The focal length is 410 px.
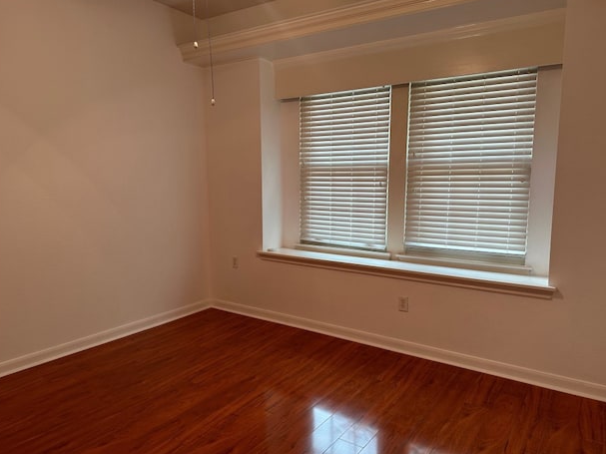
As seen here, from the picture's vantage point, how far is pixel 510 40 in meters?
2.71

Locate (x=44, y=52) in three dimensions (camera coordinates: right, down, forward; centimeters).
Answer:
(-175, -118, 278)

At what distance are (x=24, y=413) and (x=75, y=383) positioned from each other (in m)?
0.35

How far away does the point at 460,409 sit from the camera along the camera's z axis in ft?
7.62

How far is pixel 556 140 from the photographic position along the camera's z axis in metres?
2.71

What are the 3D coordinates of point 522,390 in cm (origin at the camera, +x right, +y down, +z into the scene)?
(137, 102, 253)

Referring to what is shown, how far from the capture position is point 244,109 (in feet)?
12.3

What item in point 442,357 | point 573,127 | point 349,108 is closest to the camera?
point 573,127

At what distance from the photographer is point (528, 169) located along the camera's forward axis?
2.81 m

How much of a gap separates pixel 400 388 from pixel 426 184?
5.08 ft

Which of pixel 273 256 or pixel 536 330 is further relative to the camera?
pixel 273 256

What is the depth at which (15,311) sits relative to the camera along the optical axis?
275 centimetres

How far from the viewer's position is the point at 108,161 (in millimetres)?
3199

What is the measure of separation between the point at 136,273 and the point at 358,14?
2.69m

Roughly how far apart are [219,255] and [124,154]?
1.33 meters

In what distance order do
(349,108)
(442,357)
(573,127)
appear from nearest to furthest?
(573,127), (442,357), (349,108)

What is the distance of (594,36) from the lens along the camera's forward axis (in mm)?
2301

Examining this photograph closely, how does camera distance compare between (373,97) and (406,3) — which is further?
(373,97)

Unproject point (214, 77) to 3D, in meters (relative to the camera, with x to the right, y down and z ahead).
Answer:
(-0.85, -1.43, 3.89)

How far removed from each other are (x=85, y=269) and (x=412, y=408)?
8.36ft

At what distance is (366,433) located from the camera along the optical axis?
2.12m

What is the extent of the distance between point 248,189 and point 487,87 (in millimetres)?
2143
